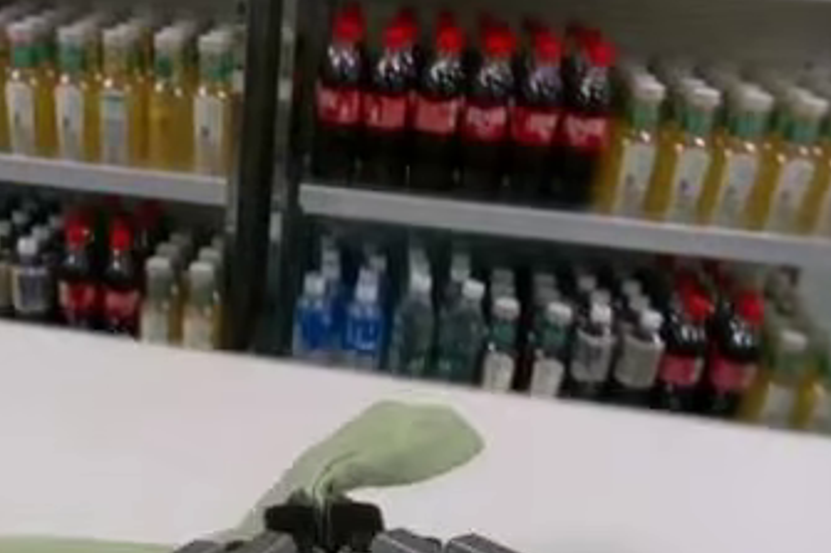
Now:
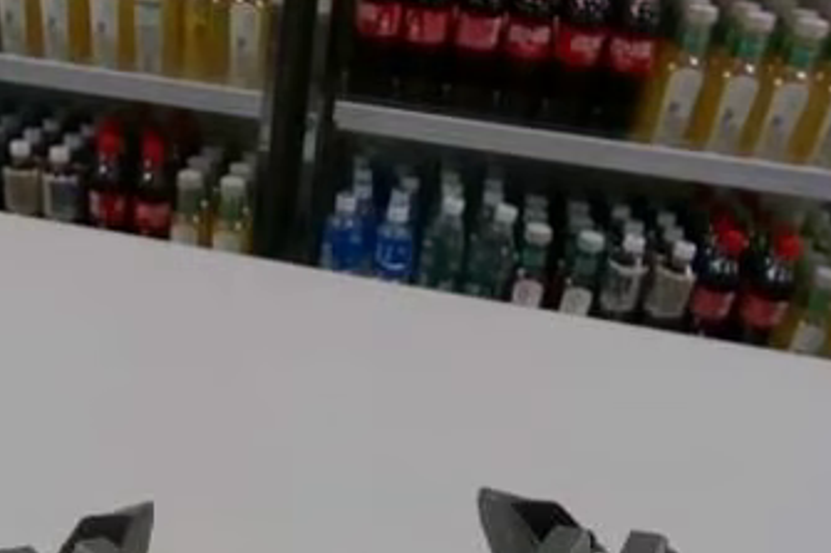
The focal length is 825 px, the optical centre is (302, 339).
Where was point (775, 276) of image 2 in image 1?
[741, 340]
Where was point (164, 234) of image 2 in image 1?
[133, 323]
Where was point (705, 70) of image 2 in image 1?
[657, 145]
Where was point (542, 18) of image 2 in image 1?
[497, 100]
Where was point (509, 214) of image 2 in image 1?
[477, 290]
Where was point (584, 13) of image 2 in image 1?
[537, 94]
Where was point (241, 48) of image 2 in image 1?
[205, 138]
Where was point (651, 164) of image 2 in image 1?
[611, 236]
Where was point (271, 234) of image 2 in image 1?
[241, 319]
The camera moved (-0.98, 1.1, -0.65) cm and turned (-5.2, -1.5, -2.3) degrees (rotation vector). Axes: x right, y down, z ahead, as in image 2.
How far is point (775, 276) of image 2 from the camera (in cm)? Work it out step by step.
Same point in image 1: (741, 340)
Lens distortion: small
Corrected for the turn = (741, 340) rotated by (5.2, 1.5, 2.3) degrees = (772, 283)
Disparity in y = 283 - 276 = 7 px, too small to triangulate
Estimated depth ≈ 120.5 cm
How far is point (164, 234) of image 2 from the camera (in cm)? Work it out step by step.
Same point in image 1: (133, 323)
Lens distortion: small
Corrected for the turn = (133, 323) rotated by (5.2, 1.5, 2.3) degrees = (157, 242)
Disparity in y = 242 - 234 = 8 px, too small to triangulate
Estimated depth ≈ 136.2 cm
